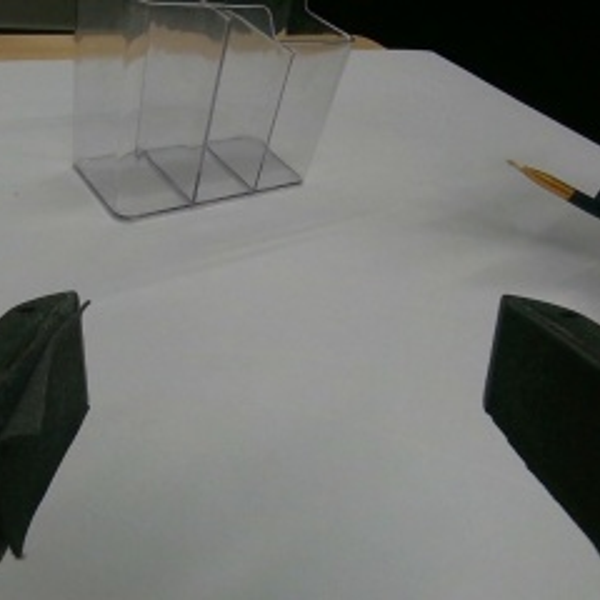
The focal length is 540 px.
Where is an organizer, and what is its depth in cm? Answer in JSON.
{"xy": [208, 76], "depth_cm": 23.4}
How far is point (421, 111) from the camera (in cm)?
47.4
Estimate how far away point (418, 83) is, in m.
0.53
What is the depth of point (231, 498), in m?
0.17
